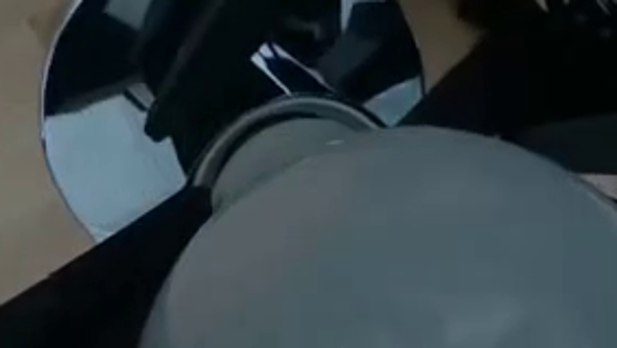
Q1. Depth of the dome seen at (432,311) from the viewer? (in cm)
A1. 6.0

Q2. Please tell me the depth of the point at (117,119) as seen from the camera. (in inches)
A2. 6.8

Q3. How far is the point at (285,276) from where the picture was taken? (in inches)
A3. 2.5

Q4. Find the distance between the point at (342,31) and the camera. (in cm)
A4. 18.3

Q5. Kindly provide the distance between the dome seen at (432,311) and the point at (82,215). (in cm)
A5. 13.6

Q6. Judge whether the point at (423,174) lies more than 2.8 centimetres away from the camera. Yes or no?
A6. Yes

